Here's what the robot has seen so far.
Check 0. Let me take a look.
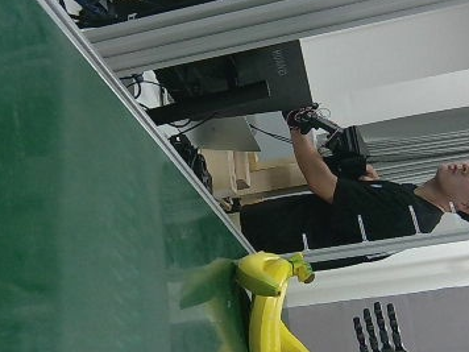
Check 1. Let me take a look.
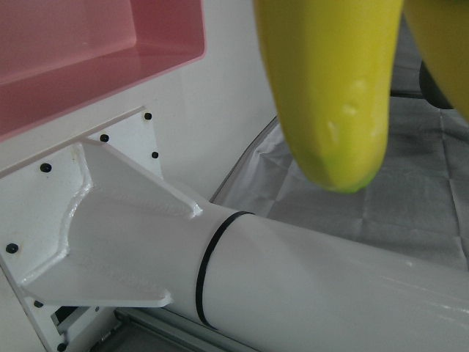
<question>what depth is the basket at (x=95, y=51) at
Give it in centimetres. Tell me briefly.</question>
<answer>Around 38.5 cm.</answer>
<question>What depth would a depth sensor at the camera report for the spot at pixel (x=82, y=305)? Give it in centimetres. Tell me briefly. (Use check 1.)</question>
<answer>Looks like 34.3 cm.</answer>
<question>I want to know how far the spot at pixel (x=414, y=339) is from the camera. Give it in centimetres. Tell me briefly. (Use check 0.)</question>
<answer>Approximately 161.9 cm.</answer>
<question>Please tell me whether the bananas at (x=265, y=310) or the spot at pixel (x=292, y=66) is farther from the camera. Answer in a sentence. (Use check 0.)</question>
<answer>The spot at pixel (x=292, y=66), it's more distant.</answer>
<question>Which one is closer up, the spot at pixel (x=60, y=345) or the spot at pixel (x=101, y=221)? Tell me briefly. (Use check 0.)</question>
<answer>Closer: the spot at pixel (x=60, y=345)</answer>
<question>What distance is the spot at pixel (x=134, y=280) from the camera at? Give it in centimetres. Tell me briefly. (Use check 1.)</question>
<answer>Close to 34.8 cm.</answer>
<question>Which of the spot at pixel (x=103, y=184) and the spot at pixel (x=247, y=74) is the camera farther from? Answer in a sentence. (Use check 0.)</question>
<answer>The spot at pixel (x=247, y=74) is deeper.</answer>
